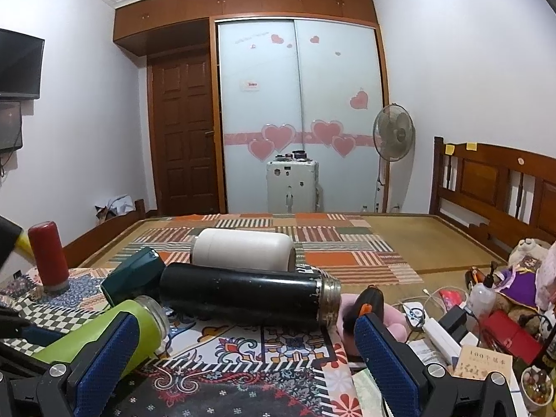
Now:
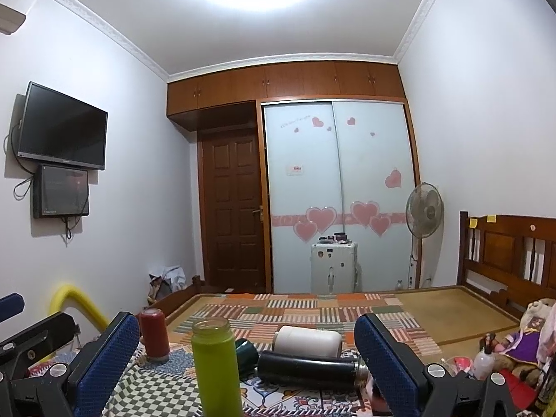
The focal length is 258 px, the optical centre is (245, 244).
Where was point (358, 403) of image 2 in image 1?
[325, 351]
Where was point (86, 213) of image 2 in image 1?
[20, 145]
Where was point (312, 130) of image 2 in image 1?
[270, 47]
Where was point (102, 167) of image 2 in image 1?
[37, 96]
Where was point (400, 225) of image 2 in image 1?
[366, 147]
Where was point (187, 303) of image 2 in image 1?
[128, 229]
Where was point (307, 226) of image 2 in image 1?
[262, 144]
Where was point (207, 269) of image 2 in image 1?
[159, 198]
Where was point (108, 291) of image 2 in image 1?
hidden
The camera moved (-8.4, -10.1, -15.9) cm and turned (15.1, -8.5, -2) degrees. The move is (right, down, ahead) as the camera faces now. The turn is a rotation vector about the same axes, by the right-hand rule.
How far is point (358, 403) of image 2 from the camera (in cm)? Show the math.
In image 1: (325, 351)
Lens distortion: too large to triangulate
Estimated depth ≈ 34.3 cm
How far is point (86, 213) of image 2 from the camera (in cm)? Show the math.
In image 1: (20, 145)
Lens distortion: too large to triangulate
Estimated depth ≈ 135.0 cm
